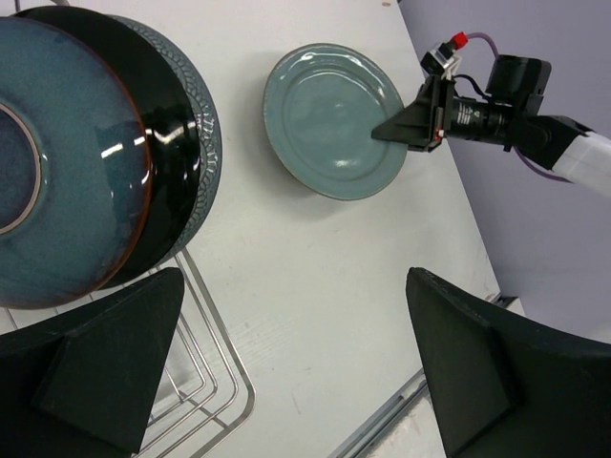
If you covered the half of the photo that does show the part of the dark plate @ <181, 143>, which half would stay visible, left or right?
Right

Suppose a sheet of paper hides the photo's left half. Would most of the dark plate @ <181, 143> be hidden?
Yes

